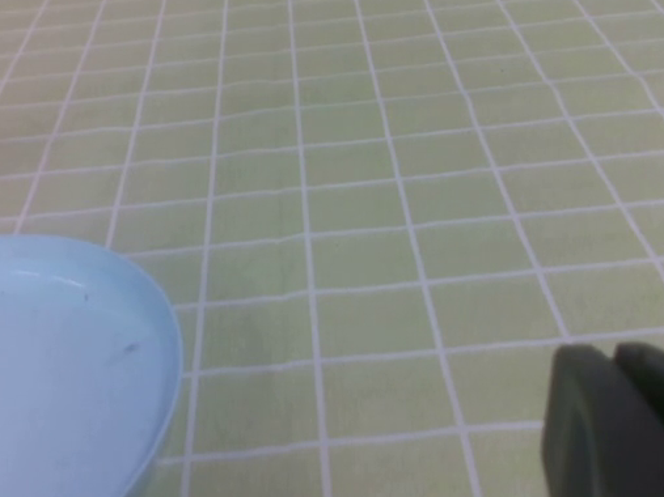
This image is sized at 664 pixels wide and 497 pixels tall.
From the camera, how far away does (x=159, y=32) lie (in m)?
0.551

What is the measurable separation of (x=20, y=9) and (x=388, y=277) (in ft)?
1.339

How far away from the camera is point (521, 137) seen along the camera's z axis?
424 millimetres

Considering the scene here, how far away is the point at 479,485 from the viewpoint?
26.5 centimetres

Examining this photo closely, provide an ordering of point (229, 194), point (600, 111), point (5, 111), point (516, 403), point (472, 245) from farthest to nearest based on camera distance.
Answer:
point (5, 111)
point (600, 111)
point (229, 194)
point (472, 245)
point (516, 403)

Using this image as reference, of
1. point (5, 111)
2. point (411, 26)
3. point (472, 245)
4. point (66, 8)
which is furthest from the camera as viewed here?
point (66, 8)

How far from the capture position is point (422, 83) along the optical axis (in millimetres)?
476

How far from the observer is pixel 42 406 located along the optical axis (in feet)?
0.987

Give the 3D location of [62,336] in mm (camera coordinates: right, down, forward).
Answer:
(-112, 37, 328)

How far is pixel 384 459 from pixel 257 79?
0.287 m

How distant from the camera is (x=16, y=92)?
497 mm

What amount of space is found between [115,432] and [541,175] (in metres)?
0.235

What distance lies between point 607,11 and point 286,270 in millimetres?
314

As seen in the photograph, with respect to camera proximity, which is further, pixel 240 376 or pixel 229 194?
pixel 229 194

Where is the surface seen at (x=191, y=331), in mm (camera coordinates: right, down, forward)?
(-58, 35, 327)

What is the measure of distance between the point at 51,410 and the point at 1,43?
13.70 inches

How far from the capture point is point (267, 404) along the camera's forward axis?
0.971ft

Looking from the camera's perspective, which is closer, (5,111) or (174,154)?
(174,154)

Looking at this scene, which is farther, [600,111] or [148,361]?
[600,111]

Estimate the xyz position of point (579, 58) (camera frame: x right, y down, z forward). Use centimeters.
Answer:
(14.8, -11.4, 48.5)

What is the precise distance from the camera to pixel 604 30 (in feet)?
1.676

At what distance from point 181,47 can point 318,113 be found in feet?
0.432

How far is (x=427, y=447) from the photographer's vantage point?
0.912 feet
